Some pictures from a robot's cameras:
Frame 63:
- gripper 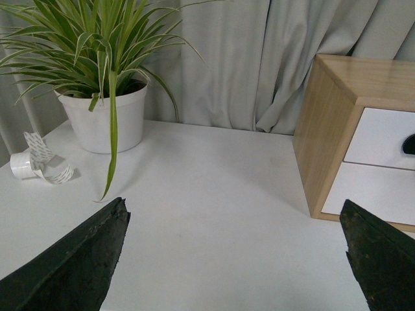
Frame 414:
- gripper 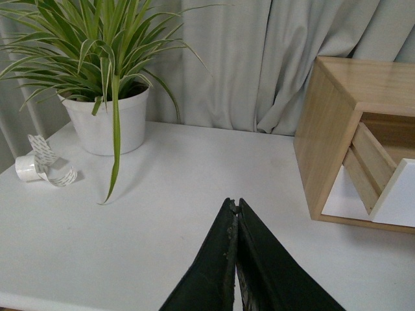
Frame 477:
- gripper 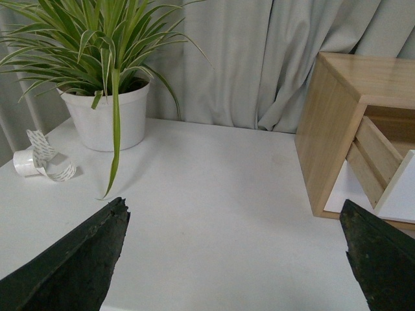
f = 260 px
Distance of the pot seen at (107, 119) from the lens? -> 0.479 metres
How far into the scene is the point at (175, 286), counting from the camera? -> 0.311 metres
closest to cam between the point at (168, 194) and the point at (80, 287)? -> the point at (80, 287)
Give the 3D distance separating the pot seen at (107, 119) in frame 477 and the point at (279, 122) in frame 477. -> 0.403 metres
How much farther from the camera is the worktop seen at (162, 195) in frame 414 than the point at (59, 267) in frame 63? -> 0.393 metres
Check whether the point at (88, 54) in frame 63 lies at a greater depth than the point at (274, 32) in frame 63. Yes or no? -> no
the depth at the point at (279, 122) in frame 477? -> 0.645 metres
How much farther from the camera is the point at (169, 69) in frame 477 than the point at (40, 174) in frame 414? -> 0.157 metres
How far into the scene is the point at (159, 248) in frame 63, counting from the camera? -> 0.356 metres
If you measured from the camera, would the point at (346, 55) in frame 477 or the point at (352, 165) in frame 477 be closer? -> the point at (352, 165) in frame 477
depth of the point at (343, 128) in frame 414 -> 0.337 metres
